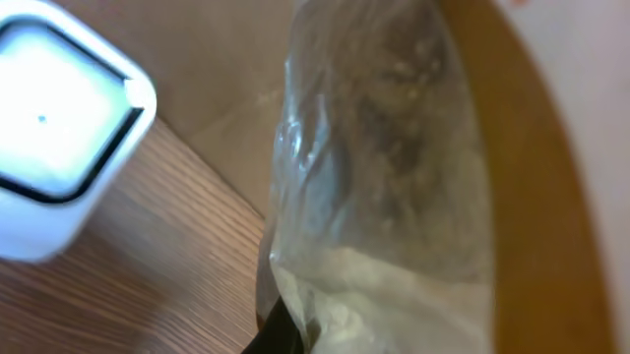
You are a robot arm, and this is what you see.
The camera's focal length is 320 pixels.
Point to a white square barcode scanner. (x=59, y=129)
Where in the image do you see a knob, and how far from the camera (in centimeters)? There isn't a knob in this view.
